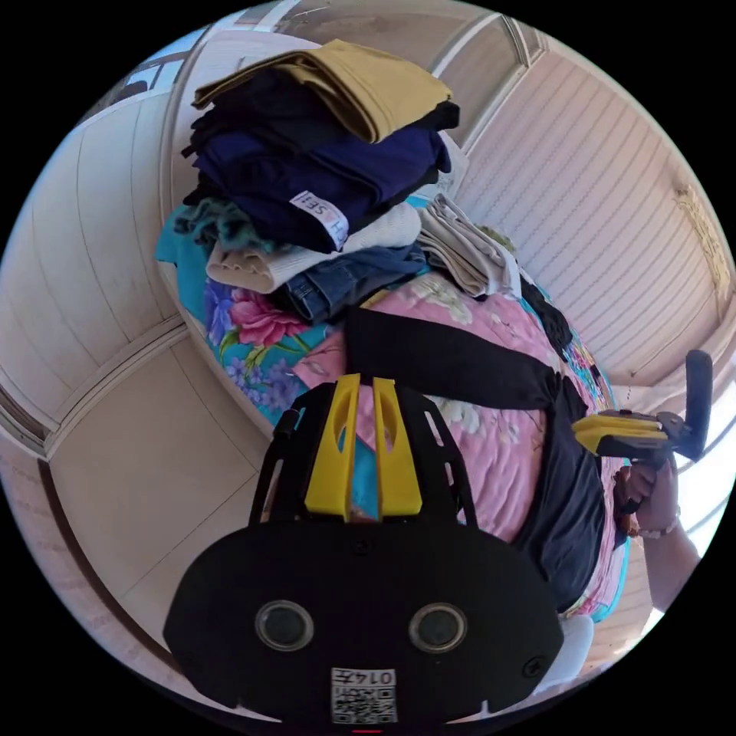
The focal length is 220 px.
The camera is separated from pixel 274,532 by 4.6 cm.
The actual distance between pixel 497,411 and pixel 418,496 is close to 35.4 cm.
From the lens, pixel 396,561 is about 4.2 cm away.
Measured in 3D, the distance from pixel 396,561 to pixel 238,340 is 31.6 cm.
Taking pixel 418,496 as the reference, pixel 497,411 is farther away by 28.1 cm.
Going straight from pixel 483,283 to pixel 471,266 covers 5.3 cm.
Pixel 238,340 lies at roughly 27.2 cm from the camera.
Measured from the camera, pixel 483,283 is 47.9 cm away.
